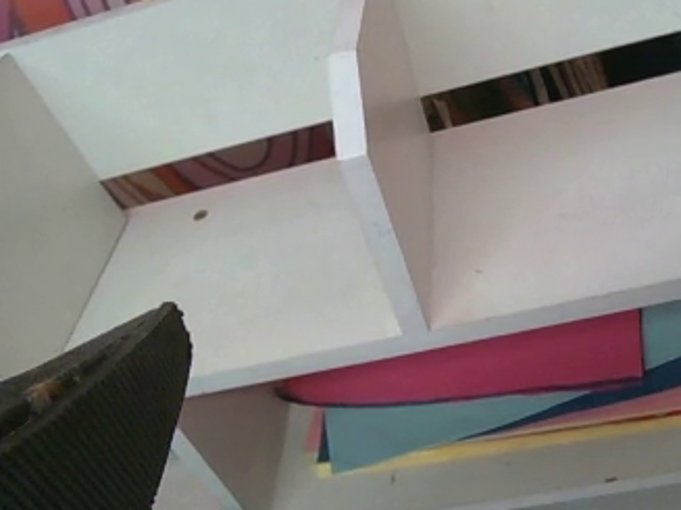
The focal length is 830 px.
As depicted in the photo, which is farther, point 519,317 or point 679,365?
point 679,365

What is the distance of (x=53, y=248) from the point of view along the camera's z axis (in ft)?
1.396

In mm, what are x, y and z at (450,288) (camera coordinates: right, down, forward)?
(47, 14, 347)

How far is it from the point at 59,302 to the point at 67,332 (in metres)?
0.015

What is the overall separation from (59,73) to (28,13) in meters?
0.330

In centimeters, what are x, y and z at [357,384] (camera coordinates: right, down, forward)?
(1.0, 7.0, 45.5)

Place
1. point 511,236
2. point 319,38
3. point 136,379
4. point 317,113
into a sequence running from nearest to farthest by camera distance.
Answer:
point 136,379 < point 511,236 < point 319,38 < point 317,113

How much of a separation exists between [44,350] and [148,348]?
291 millimetres

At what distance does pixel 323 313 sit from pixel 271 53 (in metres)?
0.133

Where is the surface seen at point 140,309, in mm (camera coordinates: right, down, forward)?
(-96, 26, 419)

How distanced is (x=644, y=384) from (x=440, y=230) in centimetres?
13.9

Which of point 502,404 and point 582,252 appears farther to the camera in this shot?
point 502,404

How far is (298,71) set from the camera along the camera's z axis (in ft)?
1.352

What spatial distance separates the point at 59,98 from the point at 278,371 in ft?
0.627

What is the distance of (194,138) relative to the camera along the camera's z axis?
448 mm

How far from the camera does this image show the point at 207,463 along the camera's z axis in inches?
16.04

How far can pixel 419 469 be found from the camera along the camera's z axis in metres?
0.438

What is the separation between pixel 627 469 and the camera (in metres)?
0.394

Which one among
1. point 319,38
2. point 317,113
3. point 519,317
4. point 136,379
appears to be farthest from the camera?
point 317,113

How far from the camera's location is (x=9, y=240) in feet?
1.309

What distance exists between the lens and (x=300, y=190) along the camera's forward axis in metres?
0.445

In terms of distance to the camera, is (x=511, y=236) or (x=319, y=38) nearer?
(x=511, y=236)

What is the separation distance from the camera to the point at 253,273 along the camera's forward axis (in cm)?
40.8
